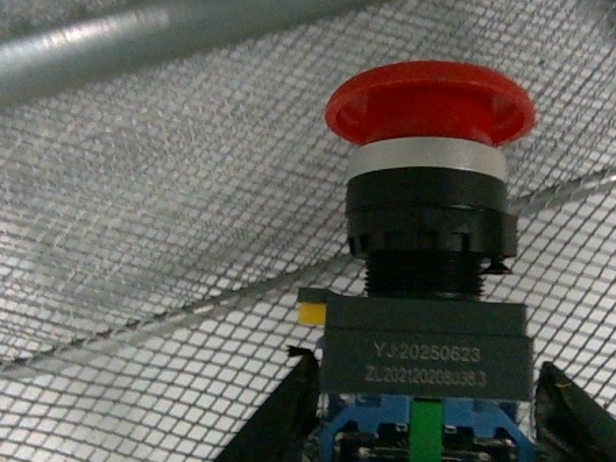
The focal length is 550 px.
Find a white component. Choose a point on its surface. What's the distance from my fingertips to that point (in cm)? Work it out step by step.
Where the fingertips would meet: pixel (418, 358), depth: about 10.2 cm
White component: pixel (399, 153), depth: about 8.6 cm
Forward = object depth - fingertip depth = 8.6 - 10.2 = -1.6 cm
Right of the fingertips: about -0.4 cm
Down from the fingertips: about -3.6 cm
Distance = sqrt(forward^2 + right^2 + down^2) = sqrt((-1.6)^2 + (-0.4)^2 + (-3.6)^2) = 4.0 cm
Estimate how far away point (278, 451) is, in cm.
7.4
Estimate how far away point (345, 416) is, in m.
0.08
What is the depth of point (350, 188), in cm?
9.2
